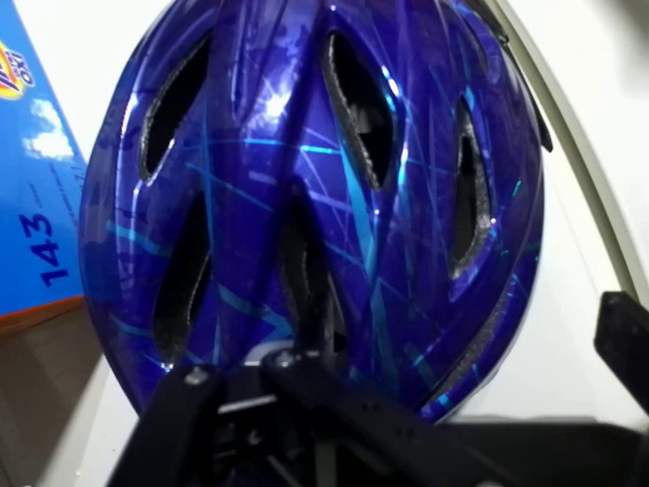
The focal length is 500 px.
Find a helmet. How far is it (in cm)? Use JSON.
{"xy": [312, 190], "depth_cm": 15.3}
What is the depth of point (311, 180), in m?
0.153
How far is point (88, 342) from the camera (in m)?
0.341
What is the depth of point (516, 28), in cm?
29.8
